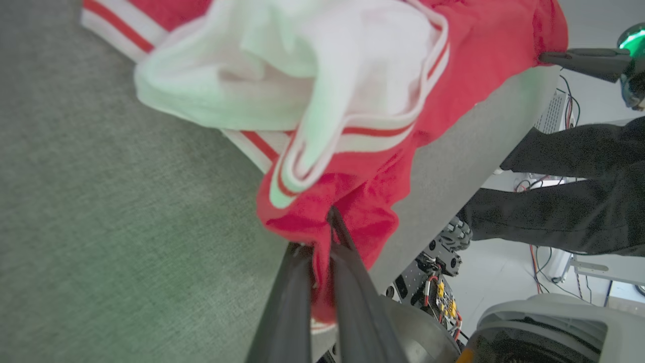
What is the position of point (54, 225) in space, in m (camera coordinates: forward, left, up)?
(0.096, 0.110, -0.022)

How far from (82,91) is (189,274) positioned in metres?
0.095

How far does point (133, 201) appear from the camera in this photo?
111mm

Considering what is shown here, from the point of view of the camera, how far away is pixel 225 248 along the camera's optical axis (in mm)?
133

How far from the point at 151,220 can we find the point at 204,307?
54mm

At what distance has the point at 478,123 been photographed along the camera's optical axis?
29.0 cm

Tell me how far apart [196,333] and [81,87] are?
5.07 inches

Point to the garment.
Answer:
(347, 196)

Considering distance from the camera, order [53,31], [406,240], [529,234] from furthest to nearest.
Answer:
[529,234], [406,240], [53,31]

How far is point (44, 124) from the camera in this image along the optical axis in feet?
0.312

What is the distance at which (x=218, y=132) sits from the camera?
0.126m

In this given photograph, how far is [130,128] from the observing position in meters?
0.110

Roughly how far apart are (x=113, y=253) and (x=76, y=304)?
0.025m

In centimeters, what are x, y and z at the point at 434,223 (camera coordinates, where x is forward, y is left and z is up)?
(25.7, -11.6, -5.2)

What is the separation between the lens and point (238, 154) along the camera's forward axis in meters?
0.134

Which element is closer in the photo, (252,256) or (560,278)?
(252,256)

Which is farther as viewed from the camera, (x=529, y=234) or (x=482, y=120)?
(x=529, y=234)

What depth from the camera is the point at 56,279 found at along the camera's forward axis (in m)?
0.096
